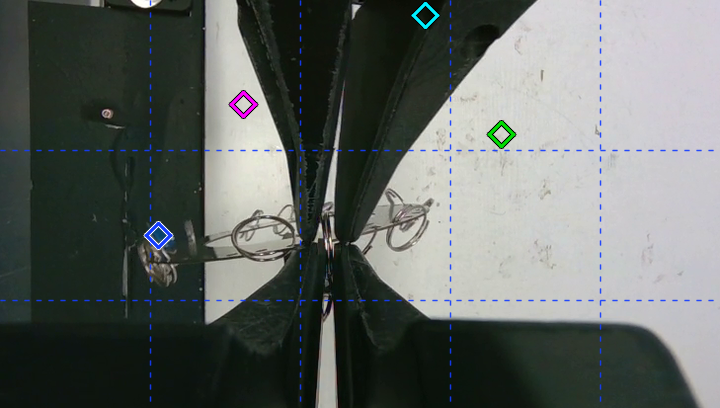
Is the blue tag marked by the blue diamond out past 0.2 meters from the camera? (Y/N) Y
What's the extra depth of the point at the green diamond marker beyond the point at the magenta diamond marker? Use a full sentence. The front-to-back separation from the point at the magenta diamond marker back to the point at the green diamond marker is 0.080 meters.
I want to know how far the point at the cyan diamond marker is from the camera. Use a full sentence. The point at the cyan diamond marker appears at a camera distance of 0.081 meters.
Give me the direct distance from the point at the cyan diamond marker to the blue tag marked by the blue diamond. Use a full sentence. Measured point to point, the point at the cyan diamond marker and the blue tag marked by the blue diamond are 0.333 meters apart.
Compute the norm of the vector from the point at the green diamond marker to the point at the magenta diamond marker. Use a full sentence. The point at the green diamond marker and the point at the magenta diamond marker sit about 0.263 meters from each other.
